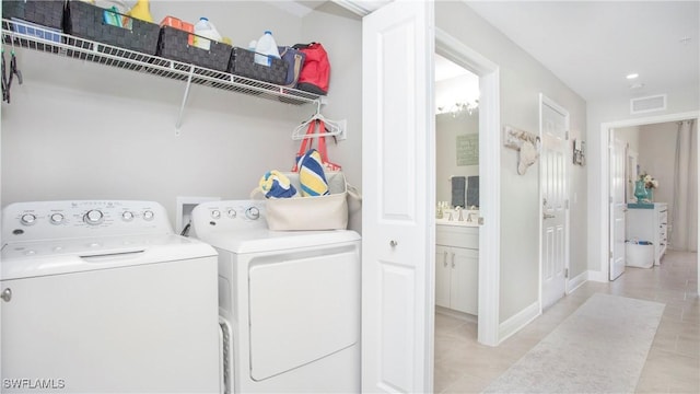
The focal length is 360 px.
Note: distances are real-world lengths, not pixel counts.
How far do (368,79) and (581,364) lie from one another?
85.7 inches

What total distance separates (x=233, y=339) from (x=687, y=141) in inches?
334

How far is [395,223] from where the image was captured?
5.25 ft

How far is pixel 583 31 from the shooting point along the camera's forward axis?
2.67m

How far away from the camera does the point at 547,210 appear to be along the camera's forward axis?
338 centimetres

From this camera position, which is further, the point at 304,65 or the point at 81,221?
the point at 304,65

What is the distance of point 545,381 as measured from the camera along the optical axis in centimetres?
205

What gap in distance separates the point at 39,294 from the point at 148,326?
0.30 meters

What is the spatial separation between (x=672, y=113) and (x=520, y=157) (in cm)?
255

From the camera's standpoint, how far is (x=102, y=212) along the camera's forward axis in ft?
4.92

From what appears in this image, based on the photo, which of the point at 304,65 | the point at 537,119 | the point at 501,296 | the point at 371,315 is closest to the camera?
the point at 371,315

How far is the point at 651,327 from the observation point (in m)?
2.86

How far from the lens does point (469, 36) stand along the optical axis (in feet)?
7.73

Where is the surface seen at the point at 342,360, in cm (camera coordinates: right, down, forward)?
(-3, 77, 168)

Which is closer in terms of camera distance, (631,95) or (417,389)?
(417,389)

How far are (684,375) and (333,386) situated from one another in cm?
211

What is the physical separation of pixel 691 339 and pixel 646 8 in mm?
2365

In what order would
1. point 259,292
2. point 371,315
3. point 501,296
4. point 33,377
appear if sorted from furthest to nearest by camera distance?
point 501,296
point 371,315
point 259,292
point 33,377

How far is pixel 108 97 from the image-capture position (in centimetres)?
171

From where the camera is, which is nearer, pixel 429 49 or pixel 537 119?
pixel 429 49

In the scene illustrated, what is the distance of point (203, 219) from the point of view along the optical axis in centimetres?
168

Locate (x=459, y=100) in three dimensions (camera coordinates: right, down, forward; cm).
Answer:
(110, -97, 359)

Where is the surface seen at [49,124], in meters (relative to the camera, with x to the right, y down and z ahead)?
(-1.30, -0.31, 1.56)
